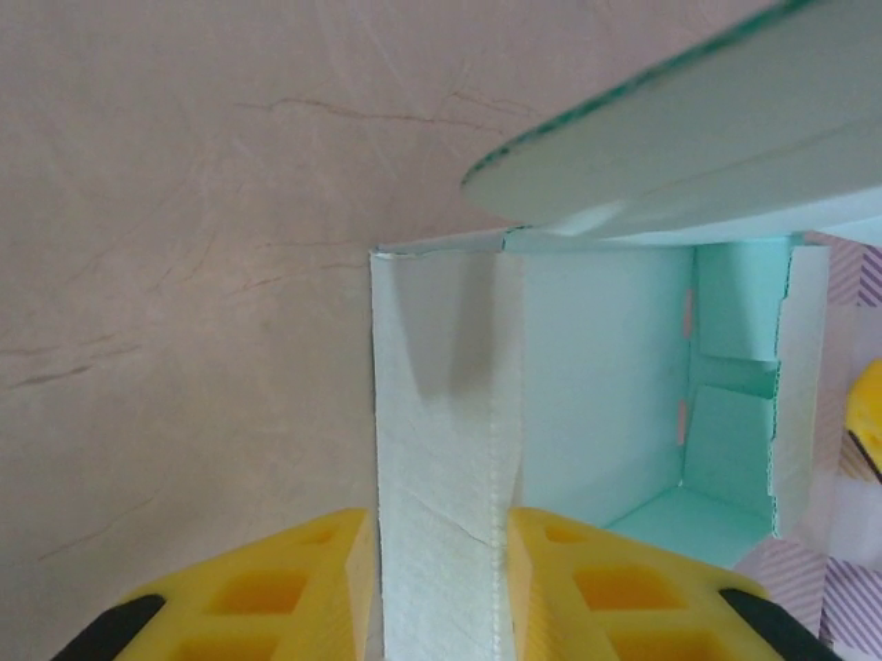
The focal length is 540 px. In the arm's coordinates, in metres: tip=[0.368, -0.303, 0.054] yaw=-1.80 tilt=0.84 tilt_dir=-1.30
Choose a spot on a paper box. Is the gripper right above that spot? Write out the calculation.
Paper box: at (601, 364)
Spot straight below the gripper: (328, 486)
Gap right in the image ≈ 0.095 m
Gap up in the image ≈ 0.017 m
Image right, in the arm's axes = (cos(yaw), sin(yaw)) = (cos(-1.80), sin(-1.80)) = (-0.227, -0.974)
Image up, in the arm's axes = (-sin(yaw), cos(yaw)) = (0.974, -0.227)
Move = gap right · image right + gap up · image up = 0.095 · (-0.227, -0.974) + 0.017 · (0.974, -0.227) = (-0.005, -0.096) m
Goal = tip + move = (0.368, -0.303) + (-0.005, -0.096) = (0.363, -0.399) m
Distance to move = √((-0.005)² + (-0.096)²) = 0.096 m
Lined up (within 0.02 m)? 0.096 ≥ 0.02, so no
